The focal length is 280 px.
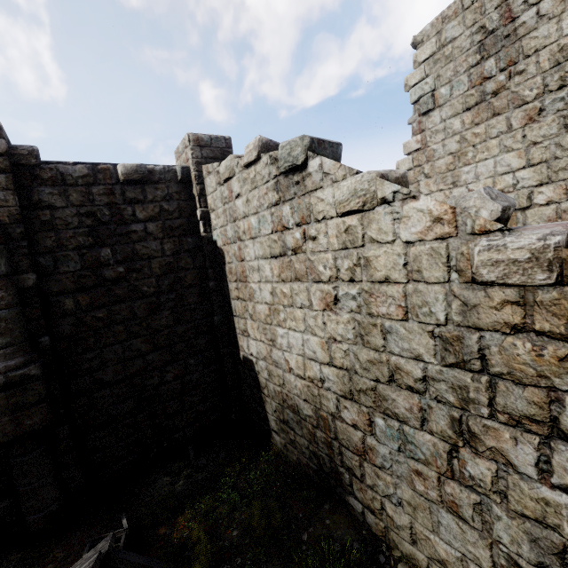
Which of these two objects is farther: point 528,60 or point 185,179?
point 185,179

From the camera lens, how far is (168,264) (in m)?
7.60

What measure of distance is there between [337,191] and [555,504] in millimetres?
3977

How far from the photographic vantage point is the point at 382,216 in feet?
11.5

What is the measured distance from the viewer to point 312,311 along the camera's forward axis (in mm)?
4887

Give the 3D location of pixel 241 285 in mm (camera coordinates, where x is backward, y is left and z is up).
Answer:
(-6961, 1033, -33)

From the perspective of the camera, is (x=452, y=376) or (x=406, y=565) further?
(x=406, y=565)

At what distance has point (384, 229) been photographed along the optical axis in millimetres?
3514

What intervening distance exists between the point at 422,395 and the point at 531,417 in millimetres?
1052

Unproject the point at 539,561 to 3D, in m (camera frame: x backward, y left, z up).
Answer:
(-2.80, -2.51, -2.73)

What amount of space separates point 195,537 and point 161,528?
94 centimetres

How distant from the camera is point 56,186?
20.6 feet

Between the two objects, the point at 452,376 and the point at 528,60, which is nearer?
the point at 452,376

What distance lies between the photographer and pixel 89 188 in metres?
6.61

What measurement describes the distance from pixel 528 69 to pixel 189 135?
7643 millimetres

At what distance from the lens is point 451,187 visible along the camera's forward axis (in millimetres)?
7414

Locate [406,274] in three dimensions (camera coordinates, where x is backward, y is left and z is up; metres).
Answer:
(-3.38, -1.46, 0.11)

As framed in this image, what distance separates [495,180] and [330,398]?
614 cm

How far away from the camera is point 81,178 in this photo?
653cm

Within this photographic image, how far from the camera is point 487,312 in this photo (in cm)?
277

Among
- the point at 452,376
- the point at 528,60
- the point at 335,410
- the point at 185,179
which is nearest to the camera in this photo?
the point at 452,376

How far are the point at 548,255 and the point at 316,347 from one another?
11.1ft

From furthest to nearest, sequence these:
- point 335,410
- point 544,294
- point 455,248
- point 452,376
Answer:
point 335,410 > point 452,376 > point 455,248 > point 544,294
